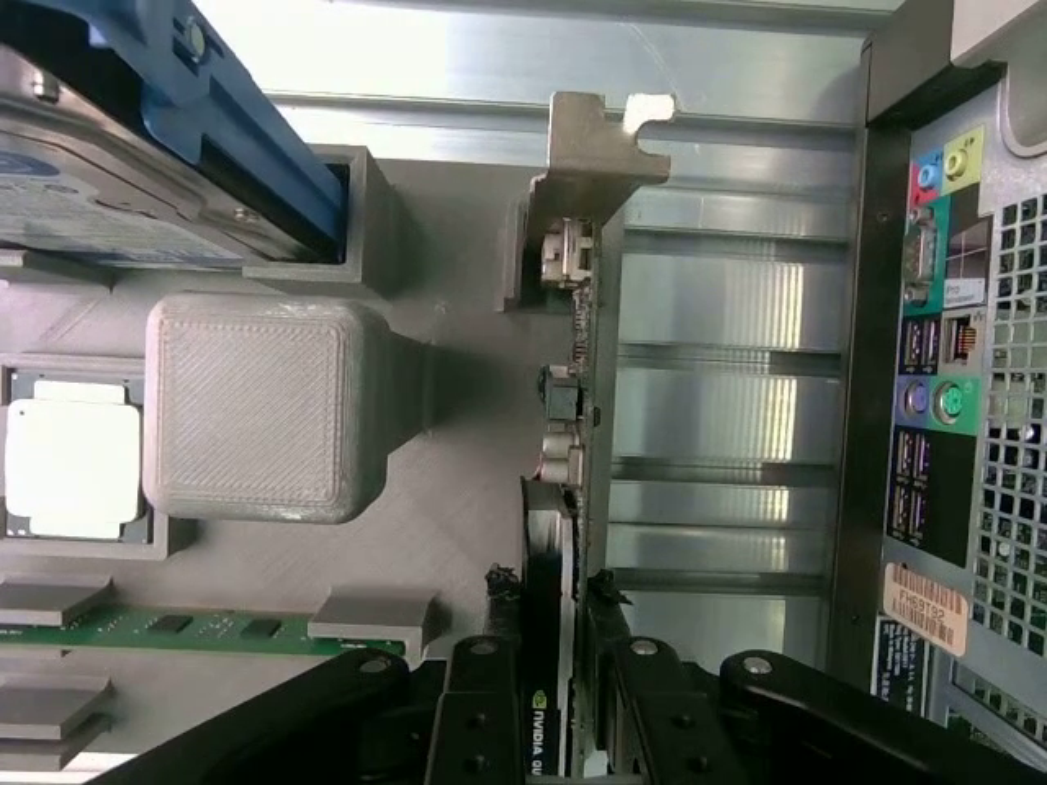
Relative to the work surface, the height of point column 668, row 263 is 0 centimetres.
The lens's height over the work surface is 22 centimetres.
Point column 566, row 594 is 9 centimetres above the work surface.
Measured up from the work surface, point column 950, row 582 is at 5 centimetres.
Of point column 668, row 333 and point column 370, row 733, point column 668, row 333 is lower.
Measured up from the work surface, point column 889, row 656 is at 2 centimetres.
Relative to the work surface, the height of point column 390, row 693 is 13 centimetres.
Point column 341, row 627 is 2 centimetres above the work surface.
